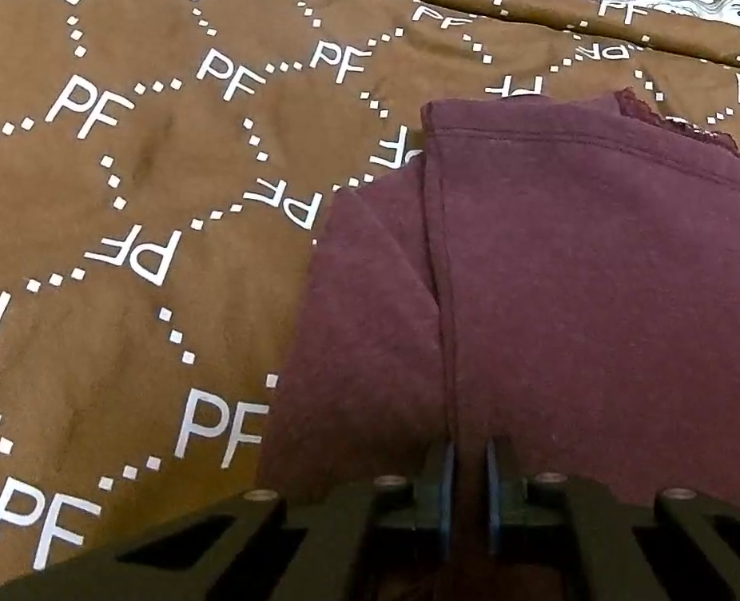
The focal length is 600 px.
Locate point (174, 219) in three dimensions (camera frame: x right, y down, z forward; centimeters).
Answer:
(-7.9, -3.2, 22.7)

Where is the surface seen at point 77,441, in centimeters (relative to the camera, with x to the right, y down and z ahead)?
(-9.4, 4.3, 16.8)

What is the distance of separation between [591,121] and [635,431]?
0.483ft

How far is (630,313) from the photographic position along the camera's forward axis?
205 millimetres

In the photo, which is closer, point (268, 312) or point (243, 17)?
point (268, 312)

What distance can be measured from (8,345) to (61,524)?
6.0cm

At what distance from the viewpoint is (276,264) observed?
23.0cm

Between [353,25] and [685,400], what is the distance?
26.4cm

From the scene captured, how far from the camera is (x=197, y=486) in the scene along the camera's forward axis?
0.178m

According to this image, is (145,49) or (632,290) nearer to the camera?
(632,290)

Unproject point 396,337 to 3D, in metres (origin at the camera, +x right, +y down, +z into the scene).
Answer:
(0.008, 0.012, 0.186)

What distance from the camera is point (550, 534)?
93 millimetres

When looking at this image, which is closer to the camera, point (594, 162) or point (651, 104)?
point (594, 162)

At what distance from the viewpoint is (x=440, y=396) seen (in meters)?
0.172

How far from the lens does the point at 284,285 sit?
0.225 meters

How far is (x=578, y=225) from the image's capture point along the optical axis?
8.99 inches

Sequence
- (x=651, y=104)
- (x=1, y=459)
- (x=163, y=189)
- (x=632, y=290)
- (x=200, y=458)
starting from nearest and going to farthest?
(x=1, y=459) < (x=200, y=458) < (x=632, y=290) < (x=163, y=189) < (x=651, y=104)

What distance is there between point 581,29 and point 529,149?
13.7 cm

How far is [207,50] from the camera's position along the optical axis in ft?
0.870

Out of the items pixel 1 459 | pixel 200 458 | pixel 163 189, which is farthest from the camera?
pixel 163 189

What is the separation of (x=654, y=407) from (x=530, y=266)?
0.070m

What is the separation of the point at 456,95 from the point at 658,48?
0.140 metres

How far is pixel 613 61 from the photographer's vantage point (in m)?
0.297
